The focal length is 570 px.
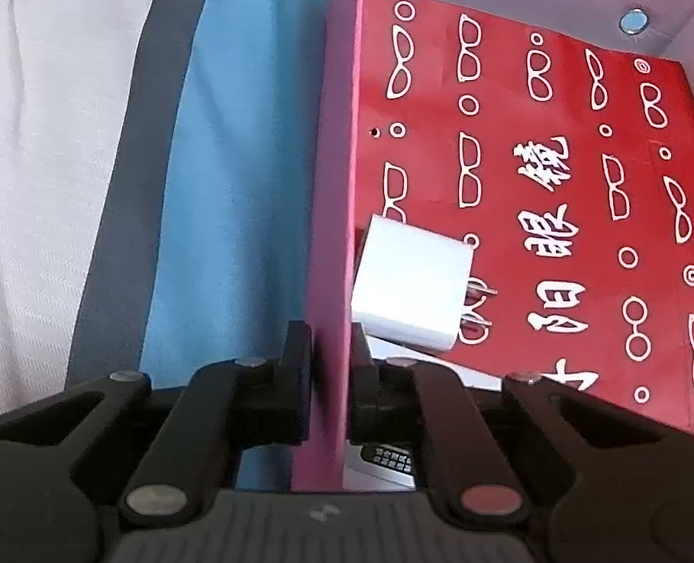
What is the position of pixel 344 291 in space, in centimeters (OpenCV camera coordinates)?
(0.0, 0.2, 12.8)

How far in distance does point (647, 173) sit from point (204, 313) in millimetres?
225

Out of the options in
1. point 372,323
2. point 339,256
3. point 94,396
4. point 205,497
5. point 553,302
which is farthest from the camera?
point 553,302

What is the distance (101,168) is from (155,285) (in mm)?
64

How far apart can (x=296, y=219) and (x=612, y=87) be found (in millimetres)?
187

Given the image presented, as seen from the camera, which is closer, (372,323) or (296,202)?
(372,323)

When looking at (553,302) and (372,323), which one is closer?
(372,323)

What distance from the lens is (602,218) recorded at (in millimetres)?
250

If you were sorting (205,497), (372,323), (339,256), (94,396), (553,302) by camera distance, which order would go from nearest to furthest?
(205,497), (94,396), (339,256), (372,323), (553,302)

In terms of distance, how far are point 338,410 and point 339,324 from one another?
0.067 ft

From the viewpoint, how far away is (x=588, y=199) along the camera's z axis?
9.98 inches

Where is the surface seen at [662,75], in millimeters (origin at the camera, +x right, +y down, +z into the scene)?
(185, -113, 278)

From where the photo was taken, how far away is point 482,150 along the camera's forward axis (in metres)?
0.255

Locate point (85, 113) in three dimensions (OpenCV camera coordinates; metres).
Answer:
(-0.127, -0.079, 0.246)

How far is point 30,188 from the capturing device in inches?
8.98

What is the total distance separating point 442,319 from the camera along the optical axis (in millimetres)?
203

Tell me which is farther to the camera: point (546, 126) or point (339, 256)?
point (546, 126)

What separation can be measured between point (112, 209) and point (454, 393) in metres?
0.191

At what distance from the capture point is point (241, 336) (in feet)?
0.738

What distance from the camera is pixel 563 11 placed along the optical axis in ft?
0.894

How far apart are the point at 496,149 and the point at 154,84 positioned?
170mm

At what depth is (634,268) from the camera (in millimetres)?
243

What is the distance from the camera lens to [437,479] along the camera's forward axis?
0.070 metres
